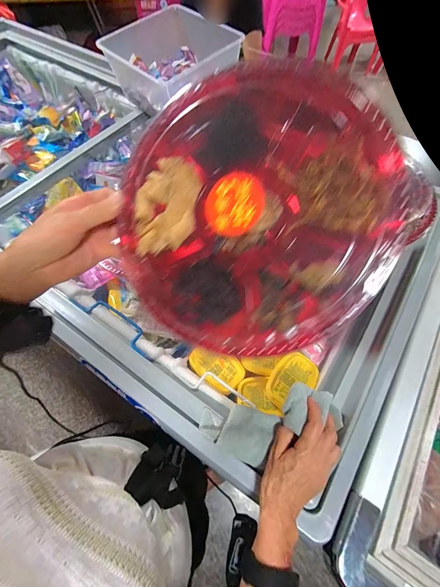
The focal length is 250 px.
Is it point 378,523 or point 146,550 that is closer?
point 146,550

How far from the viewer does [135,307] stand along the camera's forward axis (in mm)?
620

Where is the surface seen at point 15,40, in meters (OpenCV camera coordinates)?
(-0.855, -1.058, 1.103)

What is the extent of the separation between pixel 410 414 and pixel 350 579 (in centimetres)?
26.0

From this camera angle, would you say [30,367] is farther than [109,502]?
Yes

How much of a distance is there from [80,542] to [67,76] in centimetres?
140.4

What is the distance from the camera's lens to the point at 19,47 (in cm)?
109.4

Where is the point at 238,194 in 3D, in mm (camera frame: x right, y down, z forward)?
(16, -83, 216)

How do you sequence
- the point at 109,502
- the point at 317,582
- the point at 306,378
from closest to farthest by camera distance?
the point at 109,502 → the point at 306,378 → the point at 317,582

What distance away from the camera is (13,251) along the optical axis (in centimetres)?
23.5

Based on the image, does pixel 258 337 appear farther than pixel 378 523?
No

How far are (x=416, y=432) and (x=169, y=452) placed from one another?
426 millimetres

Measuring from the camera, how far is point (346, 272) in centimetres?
21.1

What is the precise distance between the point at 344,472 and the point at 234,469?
160mm

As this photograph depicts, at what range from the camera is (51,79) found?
1.083 metres

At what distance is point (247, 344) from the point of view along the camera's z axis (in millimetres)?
234

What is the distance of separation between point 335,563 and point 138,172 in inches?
22.43

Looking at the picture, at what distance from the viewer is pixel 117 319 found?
576mm

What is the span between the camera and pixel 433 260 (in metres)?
0.540

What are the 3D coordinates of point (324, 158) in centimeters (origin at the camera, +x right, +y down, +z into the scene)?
(9.1, -11.7, 22.1)

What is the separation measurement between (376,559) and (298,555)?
98.4cm

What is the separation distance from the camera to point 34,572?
0.157m

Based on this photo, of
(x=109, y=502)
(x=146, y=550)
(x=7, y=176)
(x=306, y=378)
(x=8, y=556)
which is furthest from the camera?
(x=7, y=176)
